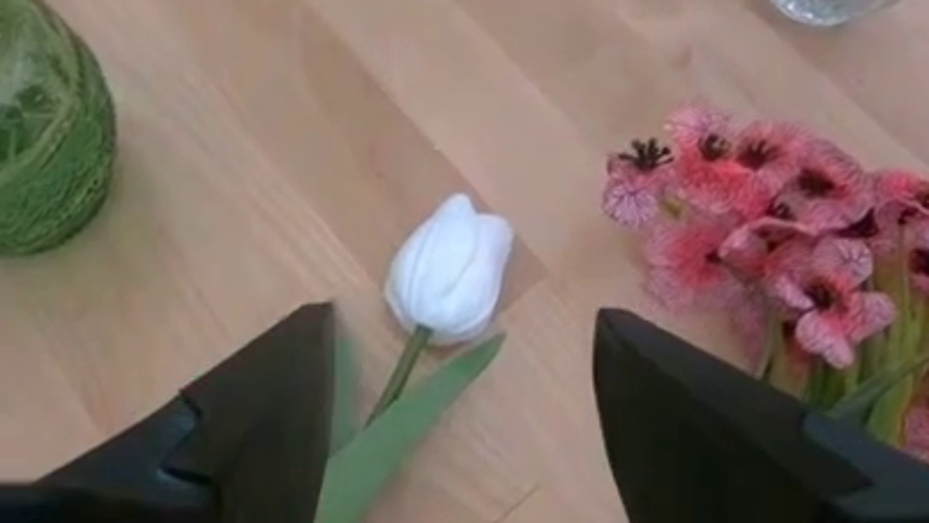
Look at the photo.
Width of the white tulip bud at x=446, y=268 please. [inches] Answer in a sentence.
The true width of the white tulip bud at x=446, y=268 is 1.3in.

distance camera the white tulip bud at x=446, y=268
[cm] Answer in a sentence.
The distance between the lens and the white tulip bud at x=446, y=268 is 22.0cm.

